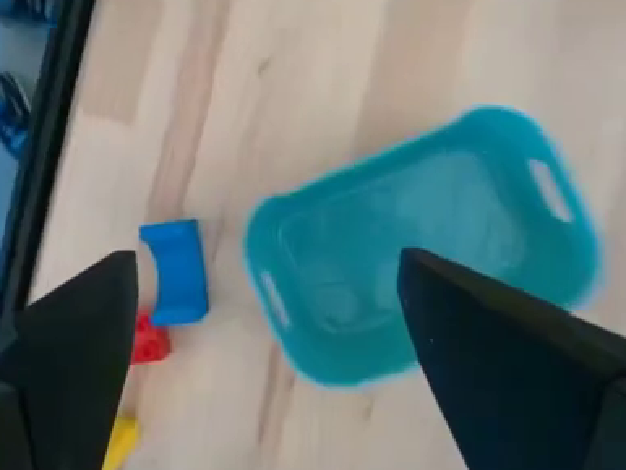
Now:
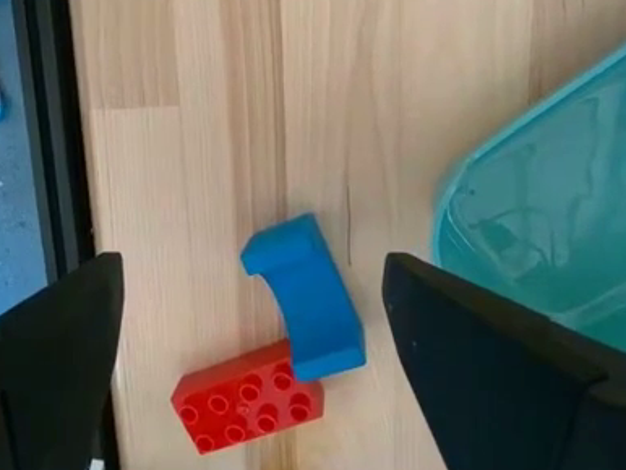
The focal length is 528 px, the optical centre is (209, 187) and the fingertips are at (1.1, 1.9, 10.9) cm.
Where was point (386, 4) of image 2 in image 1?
[275, 98]
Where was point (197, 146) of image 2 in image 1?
[135, 155]
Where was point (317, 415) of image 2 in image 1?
[160, 358]
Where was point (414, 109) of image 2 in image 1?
[278, 167]
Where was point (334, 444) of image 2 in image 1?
[167, 387]
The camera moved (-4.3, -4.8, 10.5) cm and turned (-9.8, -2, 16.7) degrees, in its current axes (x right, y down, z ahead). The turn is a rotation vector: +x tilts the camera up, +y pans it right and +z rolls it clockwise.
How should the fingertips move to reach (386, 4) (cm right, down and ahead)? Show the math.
Match in image 1: (275, 98)
Lens distortion: small
Corrected for the turn = (275, 98) rotated by (9.8, 2, -16.7) degrees = (254, -17)
Shift in x = 254 - 386 = -132 px
Pixels from centre = 254 - 209 = 45 px
Depth = (focal length * move right - pixels from centre * move ahead) / shift = (528 * (-4.3) - 45 * 10.5) / (-132) = (-2270.4 - 472.5) / (-132) = -2742.9 / (-132) = 20.8 cm
Right of the camera ~ 7.1 cm
Down from the camera ~ -7.3 cm
Offset = (right, down, depth) - fingertips = (7.1, -7.3, 20.8) - (1.1, 1.9, 10.9) = (6.0, -9.2, 9.9) cm
Between the fingers? no
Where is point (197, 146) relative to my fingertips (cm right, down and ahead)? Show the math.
Match in image 1: (135, 155)
Lens distortion: small
Corrected for the turn = (135, 155) rotated by (9.8, 2, -16.7) degrees = (133, 85)
Shift in x = 133 - 197 = -64 px
Pixels from centre = 133 - 209 = -76 px
Depth = (focal length * move right - pixels from centre * move ahead) / shift = (528 * (-4.3) - (-76) * 10.5) / (-64) = (-2270.4 - (-798)) / (-64) = -1472.4 / (-64) = 23.0 cm
Right of the camera = (x - centre x) * depth / focal length = (197 - 209) * 23.0 / 528 = -0.5 cm
Down from the camera = (y - centre y) * depth / focal length = (146 - 187) * 23.0 / 528 = -1.8 cm
Offset = (right, down, depth) - fingertips = (-0.5, -1.8, 23.0) - (1.1, 1.9, 10.9) = (-1.6, -3.7, 12.1) cm
Between the fingers? no
